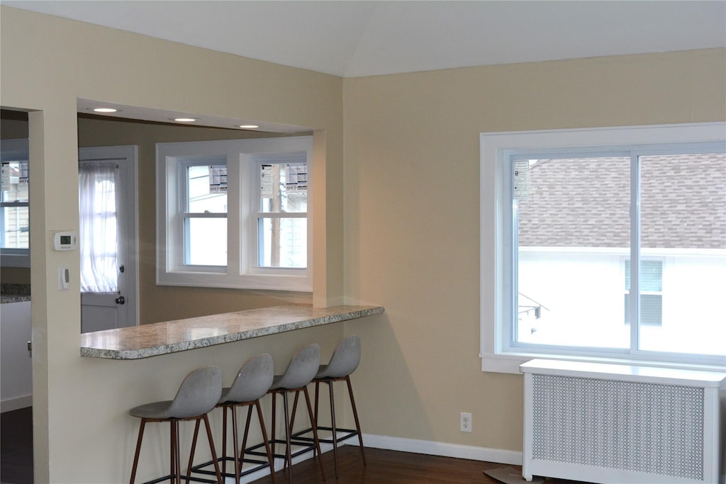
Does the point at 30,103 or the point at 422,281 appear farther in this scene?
the point at 422,281

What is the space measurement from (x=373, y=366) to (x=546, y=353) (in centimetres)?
121

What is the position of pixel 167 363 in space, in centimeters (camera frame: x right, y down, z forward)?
(-107, 67, 434)

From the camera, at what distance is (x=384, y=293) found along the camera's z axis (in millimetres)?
5527

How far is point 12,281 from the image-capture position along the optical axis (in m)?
7.14

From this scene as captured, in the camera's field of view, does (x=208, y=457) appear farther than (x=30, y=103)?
Yes

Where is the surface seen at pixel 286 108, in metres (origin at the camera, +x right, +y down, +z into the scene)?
(-0.49, -0.85, 5.06)

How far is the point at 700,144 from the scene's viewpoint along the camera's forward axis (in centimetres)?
466

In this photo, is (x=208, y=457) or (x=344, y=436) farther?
(x=344, y=436)

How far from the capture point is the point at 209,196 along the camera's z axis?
6.25m

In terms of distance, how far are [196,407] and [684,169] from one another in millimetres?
3115

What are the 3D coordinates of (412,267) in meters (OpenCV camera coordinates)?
(0.34, 0.17, 5.43)

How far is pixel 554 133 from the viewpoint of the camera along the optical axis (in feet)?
16.3

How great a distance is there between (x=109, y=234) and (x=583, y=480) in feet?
13.6

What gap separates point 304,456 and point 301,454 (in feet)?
0.30

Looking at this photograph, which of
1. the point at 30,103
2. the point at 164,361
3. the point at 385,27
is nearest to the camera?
the point at 30,103

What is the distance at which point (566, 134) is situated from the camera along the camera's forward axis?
4934 millimetres

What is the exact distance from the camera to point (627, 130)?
4.77 m

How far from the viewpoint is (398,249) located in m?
5.47

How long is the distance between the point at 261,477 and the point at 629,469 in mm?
2180

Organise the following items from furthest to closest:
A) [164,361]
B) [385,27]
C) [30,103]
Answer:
1. [385,27]
2. [164,361]
3. [30,103]

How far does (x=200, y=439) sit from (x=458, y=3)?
9.77 feet

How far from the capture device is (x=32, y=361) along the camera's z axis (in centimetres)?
367
